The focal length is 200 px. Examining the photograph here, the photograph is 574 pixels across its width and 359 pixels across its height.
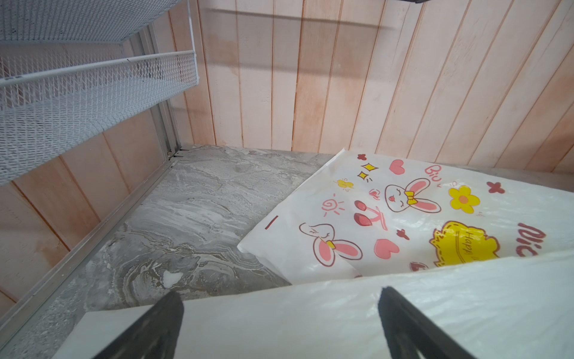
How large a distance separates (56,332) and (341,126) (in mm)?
478

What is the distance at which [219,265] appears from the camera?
9.02 inches

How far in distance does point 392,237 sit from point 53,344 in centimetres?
34.6

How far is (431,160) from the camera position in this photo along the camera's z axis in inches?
18.92

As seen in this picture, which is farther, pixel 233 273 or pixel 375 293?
pixel 233 273

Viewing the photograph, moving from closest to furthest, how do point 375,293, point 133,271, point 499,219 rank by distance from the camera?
1. point 375,293
2. point 133,271
3. point 499,219

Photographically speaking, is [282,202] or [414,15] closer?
[282,202]

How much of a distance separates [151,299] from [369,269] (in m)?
0.227

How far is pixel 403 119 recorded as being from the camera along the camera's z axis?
440mm

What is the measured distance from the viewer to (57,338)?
0.557ft

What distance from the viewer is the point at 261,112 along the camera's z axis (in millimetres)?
417

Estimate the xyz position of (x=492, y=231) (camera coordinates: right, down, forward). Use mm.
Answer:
(254, 54, 242)

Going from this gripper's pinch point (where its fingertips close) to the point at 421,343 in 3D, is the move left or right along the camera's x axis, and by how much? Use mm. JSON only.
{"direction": "right", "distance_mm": 46}

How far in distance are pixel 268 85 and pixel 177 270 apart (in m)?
0.331

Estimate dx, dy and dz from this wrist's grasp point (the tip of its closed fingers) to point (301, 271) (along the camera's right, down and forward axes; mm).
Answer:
(21, 38, 123)

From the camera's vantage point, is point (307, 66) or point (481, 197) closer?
point (481, 197)

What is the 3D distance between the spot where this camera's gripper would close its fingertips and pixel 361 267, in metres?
0.158

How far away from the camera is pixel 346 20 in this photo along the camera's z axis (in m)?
0.344

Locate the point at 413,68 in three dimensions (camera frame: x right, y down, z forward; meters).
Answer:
(0.257, -0.210, 0.391)

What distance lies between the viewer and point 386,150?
18.71 inches

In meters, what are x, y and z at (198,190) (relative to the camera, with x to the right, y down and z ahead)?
(-0.139, 0.011, 0.334)

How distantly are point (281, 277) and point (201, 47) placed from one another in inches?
15.26

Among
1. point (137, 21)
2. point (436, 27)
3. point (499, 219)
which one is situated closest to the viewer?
point (499, 219)

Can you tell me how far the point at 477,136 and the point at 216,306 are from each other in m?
0.598

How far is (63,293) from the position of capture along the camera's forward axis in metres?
0.199

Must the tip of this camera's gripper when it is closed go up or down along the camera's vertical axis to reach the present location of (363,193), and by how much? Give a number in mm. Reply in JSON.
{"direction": "up", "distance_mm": 36}

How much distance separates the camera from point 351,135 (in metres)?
0.445
